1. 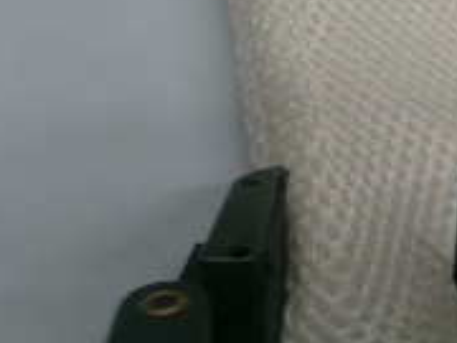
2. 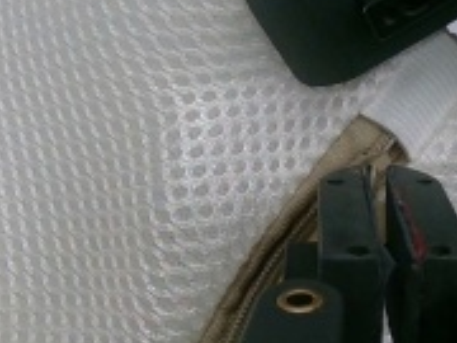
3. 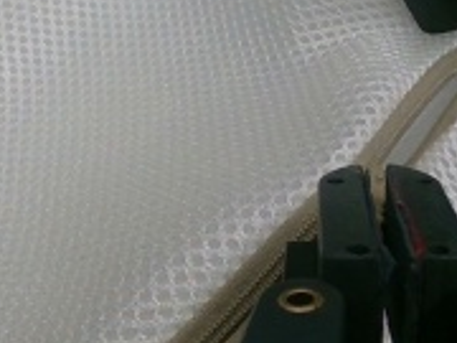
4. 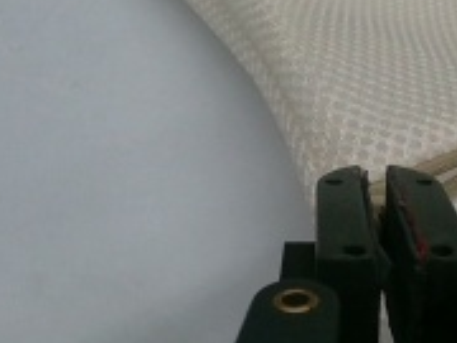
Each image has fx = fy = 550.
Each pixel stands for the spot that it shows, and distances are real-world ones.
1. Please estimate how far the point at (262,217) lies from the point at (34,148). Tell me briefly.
About 8.4 centimetres apart.
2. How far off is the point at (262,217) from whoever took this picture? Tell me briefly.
About 18.0 centimetres from the camera.
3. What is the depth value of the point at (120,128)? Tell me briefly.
20.6 centimetres or so.
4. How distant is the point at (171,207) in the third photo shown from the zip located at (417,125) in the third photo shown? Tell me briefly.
It's about 8.0 centimetres.
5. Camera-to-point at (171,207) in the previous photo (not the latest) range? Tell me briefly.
Close to 17.7 centimetres.
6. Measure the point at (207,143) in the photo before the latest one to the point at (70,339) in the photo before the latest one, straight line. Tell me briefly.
Roughly 8.6 centimetres.
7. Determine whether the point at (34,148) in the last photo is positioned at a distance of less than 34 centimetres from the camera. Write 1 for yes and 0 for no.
1
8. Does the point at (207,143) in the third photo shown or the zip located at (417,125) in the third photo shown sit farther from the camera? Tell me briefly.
The point at (207,143) in the third photo shown.
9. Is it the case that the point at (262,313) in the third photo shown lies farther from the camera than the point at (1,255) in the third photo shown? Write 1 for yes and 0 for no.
0
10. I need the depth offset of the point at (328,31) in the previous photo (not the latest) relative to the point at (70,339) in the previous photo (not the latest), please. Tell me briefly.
Approximately 7.7 centimetres.
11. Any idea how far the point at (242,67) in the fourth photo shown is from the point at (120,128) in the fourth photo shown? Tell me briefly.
They're about 5.1 centimetres apart.
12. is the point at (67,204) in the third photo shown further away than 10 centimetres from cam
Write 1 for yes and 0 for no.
1
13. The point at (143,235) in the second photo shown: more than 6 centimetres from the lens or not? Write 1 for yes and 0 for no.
1
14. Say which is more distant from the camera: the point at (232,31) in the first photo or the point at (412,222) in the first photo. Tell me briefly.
That's the point at (232,31) in the first photo.
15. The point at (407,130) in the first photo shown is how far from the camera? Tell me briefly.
Looks like 12.1 centimetres.
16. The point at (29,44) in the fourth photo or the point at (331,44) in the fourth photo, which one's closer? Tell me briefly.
The point at (331,44) in the fourth photo is nearer.
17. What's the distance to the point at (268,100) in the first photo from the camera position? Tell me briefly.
About 11.5 centimetres.
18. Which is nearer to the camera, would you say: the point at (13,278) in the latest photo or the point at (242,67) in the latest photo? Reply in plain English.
The point at (13,278) in the latest photo, by the look of it.
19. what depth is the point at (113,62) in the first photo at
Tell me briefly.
Roughly 13.4 centimetres.
